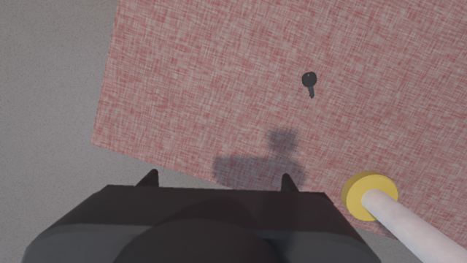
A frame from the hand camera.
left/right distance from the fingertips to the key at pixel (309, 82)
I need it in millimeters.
right 133 mm
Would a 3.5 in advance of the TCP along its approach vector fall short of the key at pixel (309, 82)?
yes
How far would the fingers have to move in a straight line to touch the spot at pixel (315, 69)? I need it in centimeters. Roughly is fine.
26 cm
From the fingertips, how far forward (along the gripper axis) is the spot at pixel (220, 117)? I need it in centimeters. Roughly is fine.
18 cm
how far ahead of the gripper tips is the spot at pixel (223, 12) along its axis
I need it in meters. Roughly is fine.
0.19 m
